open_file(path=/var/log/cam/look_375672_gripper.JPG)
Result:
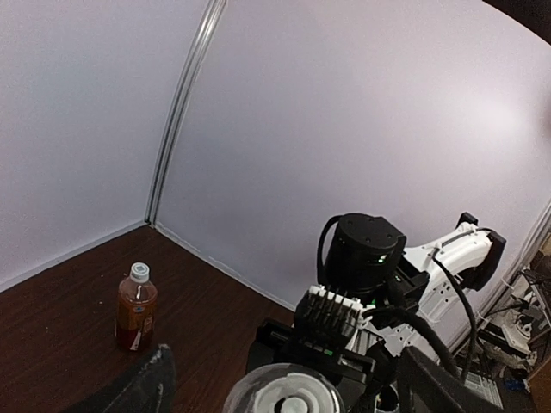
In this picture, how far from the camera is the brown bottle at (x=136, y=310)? 41.2 centimeters
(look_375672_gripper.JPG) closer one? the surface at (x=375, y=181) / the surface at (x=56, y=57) The surface at (x=56, y=57)
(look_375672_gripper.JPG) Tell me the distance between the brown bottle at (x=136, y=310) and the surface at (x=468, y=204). 72.4 centimeters
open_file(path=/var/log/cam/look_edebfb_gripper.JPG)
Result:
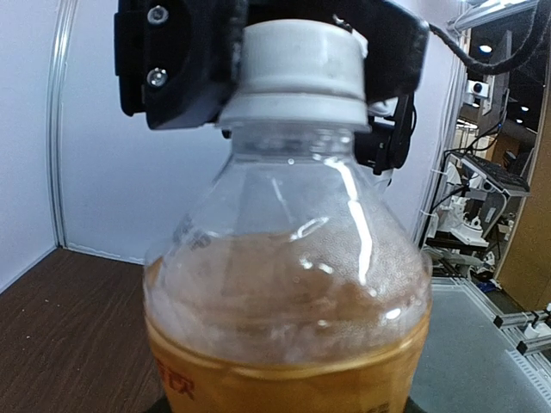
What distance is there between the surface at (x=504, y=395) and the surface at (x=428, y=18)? 86.2 centimeters
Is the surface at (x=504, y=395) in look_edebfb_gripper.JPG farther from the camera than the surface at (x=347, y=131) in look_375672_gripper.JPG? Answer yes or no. No
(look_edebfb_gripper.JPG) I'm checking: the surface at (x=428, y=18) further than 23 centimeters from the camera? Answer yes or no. Yes
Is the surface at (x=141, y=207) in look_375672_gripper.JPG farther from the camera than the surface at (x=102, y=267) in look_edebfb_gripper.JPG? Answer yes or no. Yes
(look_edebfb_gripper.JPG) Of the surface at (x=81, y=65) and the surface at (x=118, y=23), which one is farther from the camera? The surface at (x=81, y=65)
